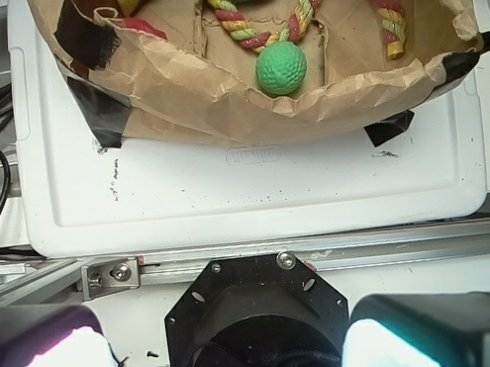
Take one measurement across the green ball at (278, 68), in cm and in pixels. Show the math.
Physical span ≈ 4.0 cm
Endpoints: (255, 68), (306, 68)
Span in pixels = 306 − 255 = 51 px
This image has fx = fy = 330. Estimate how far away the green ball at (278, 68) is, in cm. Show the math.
Depth = focal length × physical span / span in pixels = 330 × 4.0 / 51 = 25.9 cm
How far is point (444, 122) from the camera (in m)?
0.274
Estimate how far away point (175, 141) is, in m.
0.285
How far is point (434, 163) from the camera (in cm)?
27.4
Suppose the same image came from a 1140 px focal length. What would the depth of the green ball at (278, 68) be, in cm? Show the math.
Depth = focal length × physical span / span in pixels = 1140 × 4.0 / 51 = 89.4 cm
